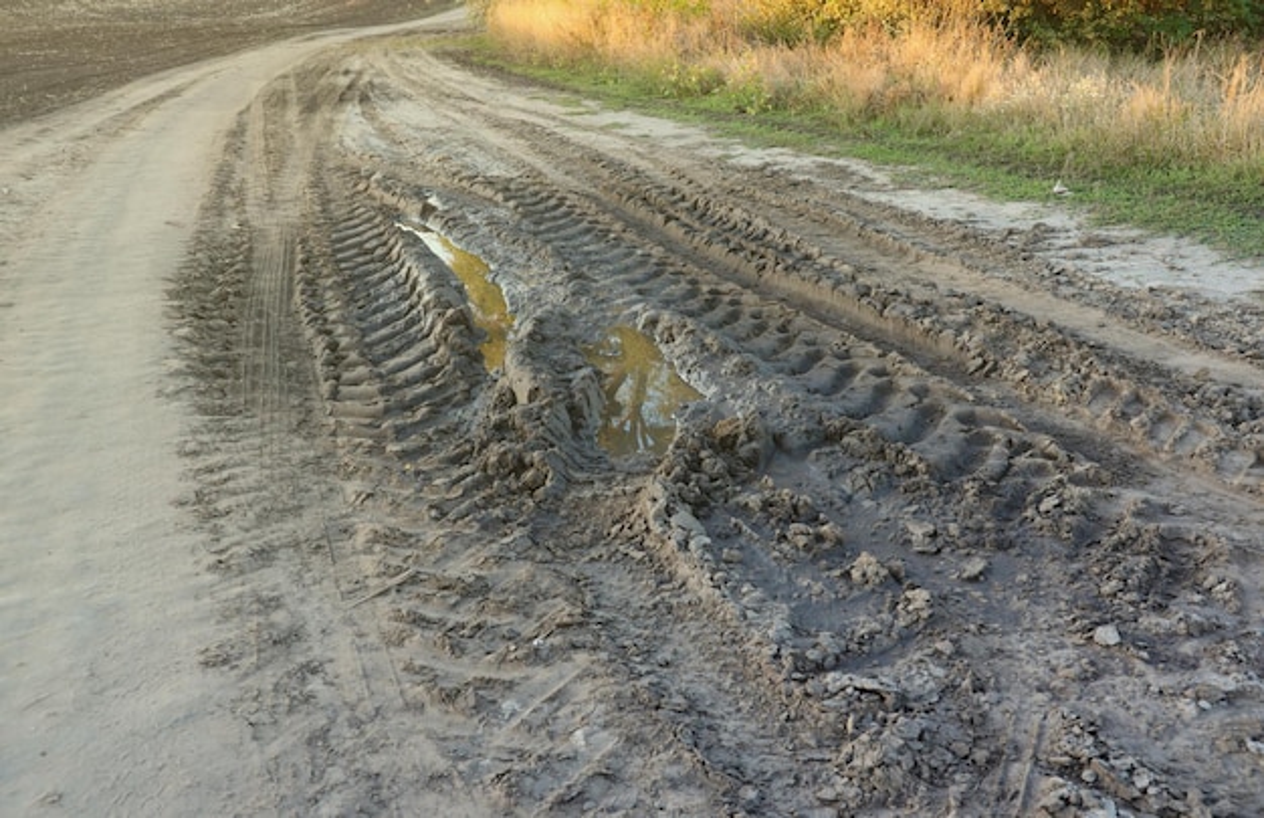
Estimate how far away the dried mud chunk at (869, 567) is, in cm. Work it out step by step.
Endpoints: (848, 570), (889, 570)
Actual size ≈ 15.7 cm
Size in pixels = 889 − 848 = 41 px
Focal length ≈ 1030 px
Depth = focal length × actual size ÷ size in pixels = 1030 × 15.7 ÷ 41 = 394.4 cm
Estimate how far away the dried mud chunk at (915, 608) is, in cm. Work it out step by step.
Endpoints: (895, 606), (934, 606)
Actual size ≈ 14.1 cm
Size in pixels = 934 − 895 = 39 px
Depth = focal length × actual size ÷ size in pixels = 1030 × 14.1 ÷ 39 = 372.4 cm
